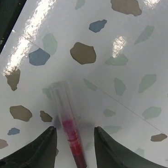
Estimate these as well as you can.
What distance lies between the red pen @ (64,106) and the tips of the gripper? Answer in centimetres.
~2.2 cm
